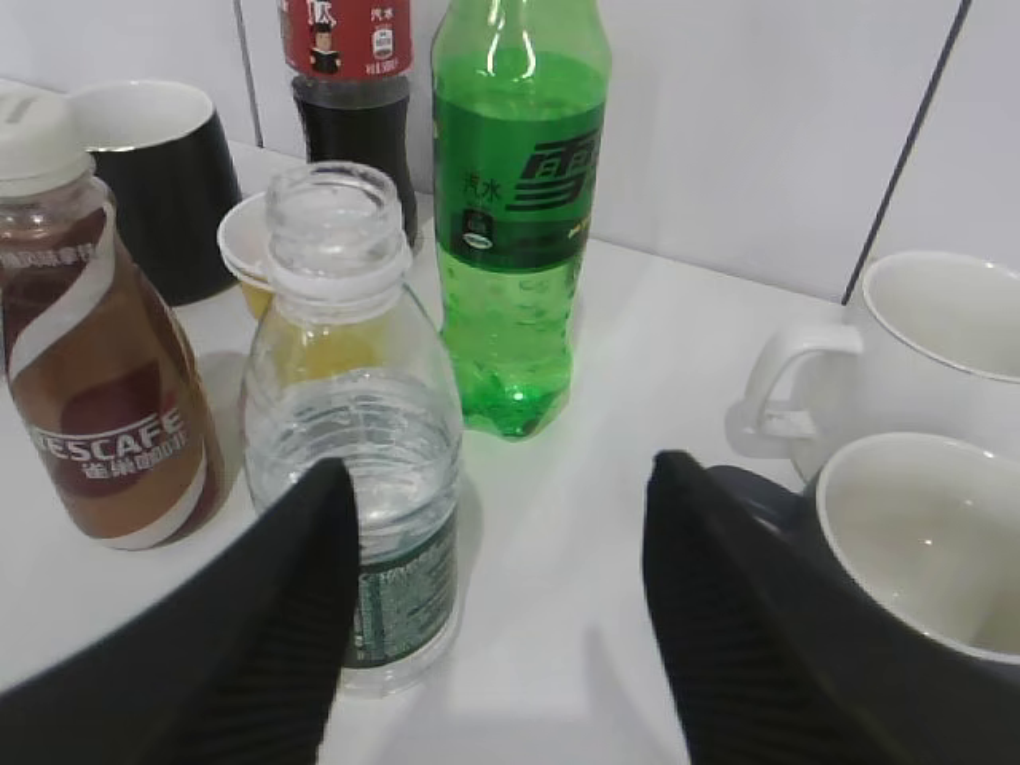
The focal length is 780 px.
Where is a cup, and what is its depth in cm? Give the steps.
Location: (164, 184)
Edge pixels: (133, 81), (215, 292)
Size in the image = sqrt((215 - 133)^2 + (292 - 81)^2) = 226 px
Physical size: about 11.4 cm
Depth = focal length * physical size / size in the image = 780 * 11.4 / 226 = 39.3 cm
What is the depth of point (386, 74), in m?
0.35
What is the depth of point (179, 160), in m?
0.36
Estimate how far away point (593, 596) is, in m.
0.27
